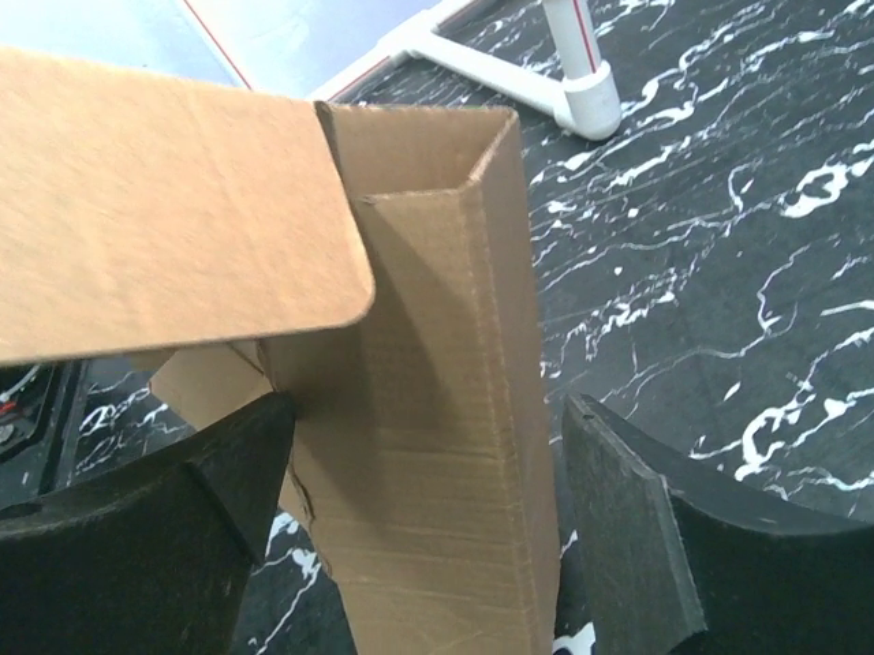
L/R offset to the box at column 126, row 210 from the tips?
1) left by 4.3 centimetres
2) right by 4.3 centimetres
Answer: 1
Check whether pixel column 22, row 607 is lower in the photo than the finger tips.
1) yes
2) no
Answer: 1
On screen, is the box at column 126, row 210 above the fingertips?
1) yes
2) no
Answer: 1
